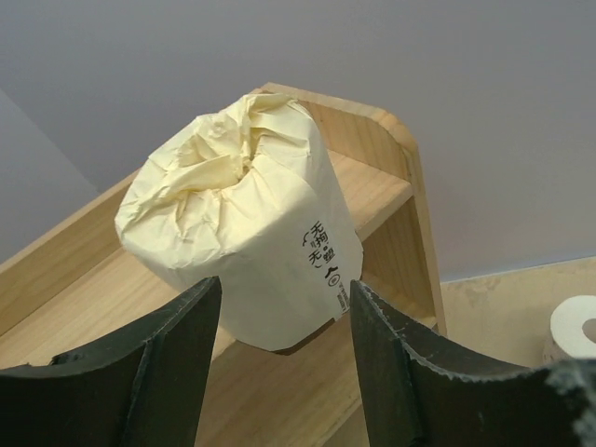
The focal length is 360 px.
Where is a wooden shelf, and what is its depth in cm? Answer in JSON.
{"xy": [387, 190], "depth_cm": 29.1}
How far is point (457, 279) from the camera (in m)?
0.690
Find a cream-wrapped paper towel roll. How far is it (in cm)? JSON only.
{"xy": [242, 224], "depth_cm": 15.3}
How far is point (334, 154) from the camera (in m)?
0.350
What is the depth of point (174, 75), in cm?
44.9
